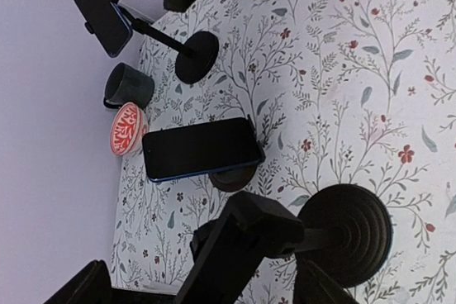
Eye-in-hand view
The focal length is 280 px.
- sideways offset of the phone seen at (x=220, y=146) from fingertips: Right 24mm
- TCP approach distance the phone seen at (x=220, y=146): 253mm
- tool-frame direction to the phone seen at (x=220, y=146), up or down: Down
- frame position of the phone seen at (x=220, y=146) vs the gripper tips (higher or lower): Higher
